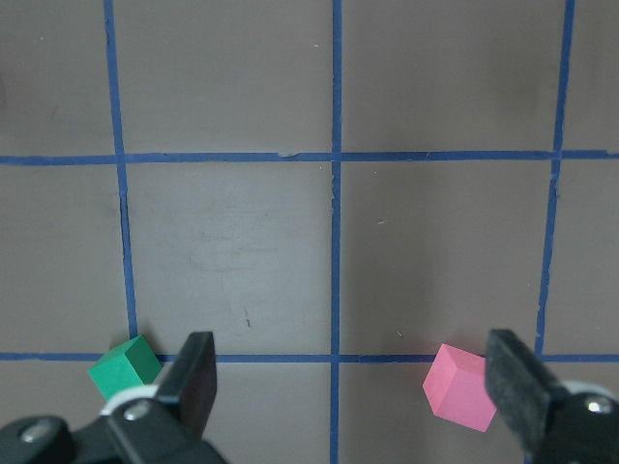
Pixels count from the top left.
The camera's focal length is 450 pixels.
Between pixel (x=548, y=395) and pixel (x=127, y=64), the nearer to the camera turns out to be pixel (x=548, y=395).
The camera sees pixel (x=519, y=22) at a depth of 46.7 cm.
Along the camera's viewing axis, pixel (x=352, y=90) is 48.2 cm out.
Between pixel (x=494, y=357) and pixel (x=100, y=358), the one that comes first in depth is pixel (x=494, y=357).
